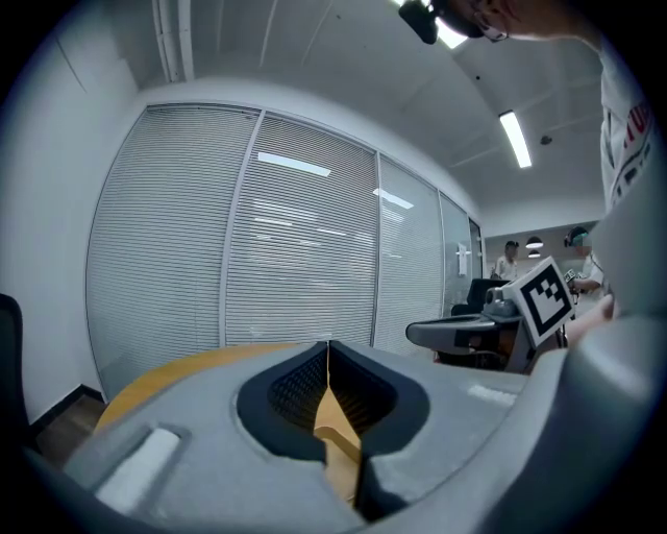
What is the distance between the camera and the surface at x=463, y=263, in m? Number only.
2.02

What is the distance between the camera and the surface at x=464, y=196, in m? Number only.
2.28

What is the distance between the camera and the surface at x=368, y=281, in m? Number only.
1.23

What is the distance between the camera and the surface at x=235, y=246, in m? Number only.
0.83

